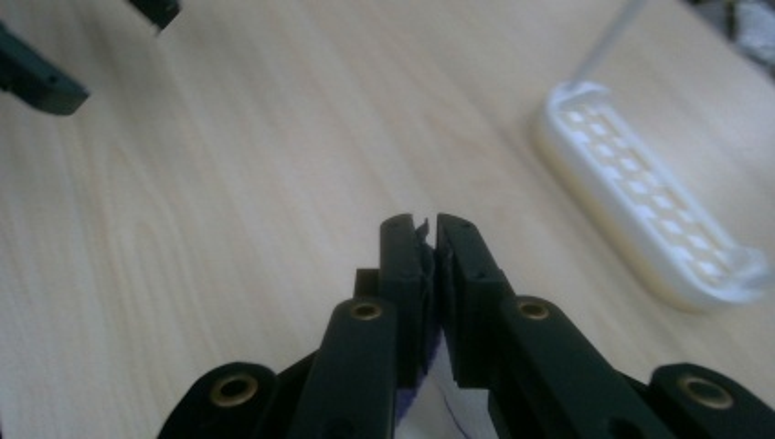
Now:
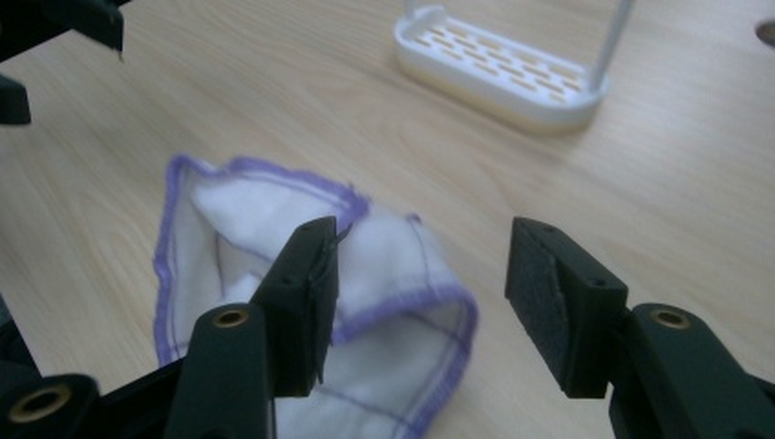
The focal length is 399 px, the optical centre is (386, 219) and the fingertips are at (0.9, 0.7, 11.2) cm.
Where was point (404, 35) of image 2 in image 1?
[558, 108]
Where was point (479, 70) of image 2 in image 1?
[622, 190]
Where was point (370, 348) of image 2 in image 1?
out of view
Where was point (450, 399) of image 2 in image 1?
out of view
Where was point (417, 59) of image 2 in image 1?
[560, 143]
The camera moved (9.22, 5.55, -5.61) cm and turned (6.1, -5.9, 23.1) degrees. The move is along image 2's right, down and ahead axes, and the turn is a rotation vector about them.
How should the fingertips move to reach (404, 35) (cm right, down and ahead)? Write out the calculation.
Same point in image 1: (558, 108)
Lens distortion: small
Corrected for the turn = (558, 108) rotated by (-6.1, 5.9, -23.1) degrees = (551, 81)
Parallax in x = 551 - 404 = 147 px
Pixels from centre = 551 - 386 = 165 px
Depth = (focal length × move right - pixels from centre × move ahead) / parallax = (399 × 9.22 - 165 × (-5.61)) / 147 = (3678.78 - (-925.65)) / 147 = 4604.43 / 147 = 31.3 cm
Right of the camera = (x - centre x) × depth / focal length = (404 - 386) × 31.3 / 399 = 1.4 cm
Down from the camera = (y - centre y) × depth / focal length = (35 - 219) × 31.3 / 399 = -14.4 cm
From the fingertips = (right, down, depth) - fingertips = (1.4, -14.4, 31.3) - (0.9, 0.7, 11.2) = (0.5, -15.1, 20.1) cm
Would the fingertips close on that exact spot? no
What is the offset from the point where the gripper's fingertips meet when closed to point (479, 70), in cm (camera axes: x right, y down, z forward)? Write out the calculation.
Same point in image 1: (622, 190)
Lens distortion: small
Corrected for the turn = (622, 190) rotated by (-6.1, 5.9, -23.1) degrees = (652, 128)
Parallax in x = 652 - 479 = 173 px
Pixels from centre = 652 - 386 = 266 px
Depth = (focal length × move right - pixels from centre × move ahead) / parallax = (399 × 9.22 - 266 × (-5.61)) / 173 = (3678.78 - (-1492.26)) / 173 = 5171.04 / 173 = 29.9 cm
Right of the camera = (x - centre x) × depth / focal length = (479 - 386) × 29.9 / 399 = 7.0 cm
Down from the camera = (y - centre y) × depth / focal length = (70 - 219) × 29.9 / 399 = -11.2 cm
From the fingertips = (right, down, depth) - fingertips = (7.0, -11.2, 29.9) - (0.9, 0.7, 11.2) = (6.1, -11.9, 18.7) cm
Would the fingertips close on that exact spot? no
